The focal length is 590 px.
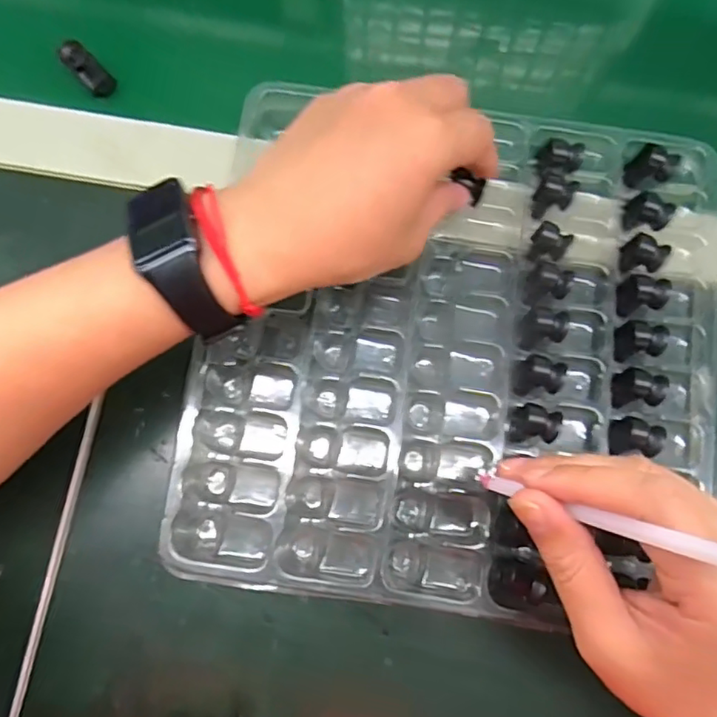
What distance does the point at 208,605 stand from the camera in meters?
0.29

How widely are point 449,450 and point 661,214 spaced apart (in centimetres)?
16.2

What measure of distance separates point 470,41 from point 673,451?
1.316 ft

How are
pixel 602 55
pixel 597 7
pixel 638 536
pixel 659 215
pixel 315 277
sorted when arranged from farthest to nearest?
1. pixel 602 55
2. pixel 597 7
3. pixel 659 215
4. pixel 315 277
5. pixel 638 536

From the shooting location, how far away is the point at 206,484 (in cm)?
29.7

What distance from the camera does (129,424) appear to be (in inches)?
12.15

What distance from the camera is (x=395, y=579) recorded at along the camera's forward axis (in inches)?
11.10

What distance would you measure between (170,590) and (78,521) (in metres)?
0.06

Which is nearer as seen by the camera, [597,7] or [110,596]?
[110,596]

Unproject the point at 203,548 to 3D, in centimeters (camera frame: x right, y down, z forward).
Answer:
(-7.6, 9.4, 28.8)

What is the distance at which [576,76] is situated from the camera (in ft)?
1.81

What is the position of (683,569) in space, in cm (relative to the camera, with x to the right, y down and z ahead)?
(10.3, 6.7, 18.4)

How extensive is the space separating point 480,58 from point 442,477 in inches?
16.36

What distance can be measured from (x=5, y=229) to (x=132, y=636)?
0.975 ft

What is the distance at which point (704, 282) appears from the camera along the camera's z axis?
299mm

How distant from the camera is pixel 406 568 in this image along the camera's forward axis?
0.28m

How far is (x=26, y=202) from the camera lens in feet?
1.39

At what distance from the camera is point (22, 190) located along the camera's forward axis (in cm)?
42.1

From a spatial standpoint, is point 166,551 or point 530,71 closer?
point 166,551

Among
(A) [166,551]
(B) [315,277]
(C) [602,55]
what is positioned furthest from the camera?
(C) [602,55]

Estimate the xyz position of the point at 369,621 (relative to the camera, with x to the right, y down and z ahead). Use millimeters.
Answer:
(5, 129, 284)

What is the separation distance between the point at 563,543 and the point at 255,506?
14.6 cm

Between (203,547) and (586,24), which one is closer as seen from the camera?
(203,547)
